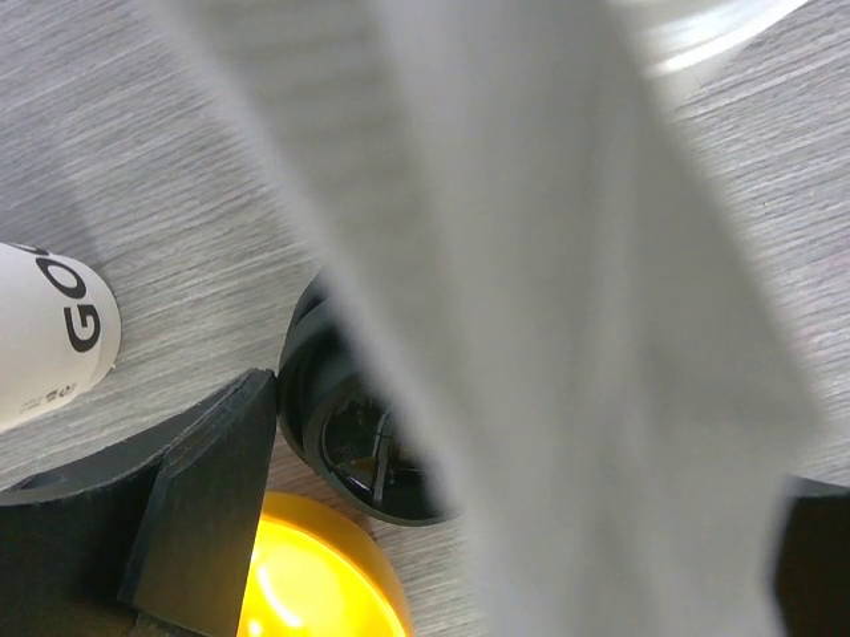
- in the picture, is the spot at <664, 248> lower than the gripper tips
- No.
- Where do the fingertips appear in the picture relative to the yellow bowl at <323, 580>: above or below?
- The fingertips appear above the yellow bowl at <323, 580> in the picture.
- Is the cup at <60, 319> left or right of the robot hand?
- Left for the cup at <60, 319>.
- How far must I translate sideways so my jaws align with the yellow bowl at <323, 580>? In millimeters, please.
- 34mm left or so.
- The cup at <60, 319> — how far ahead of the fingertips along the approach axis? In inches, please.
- Close to 1.4in.
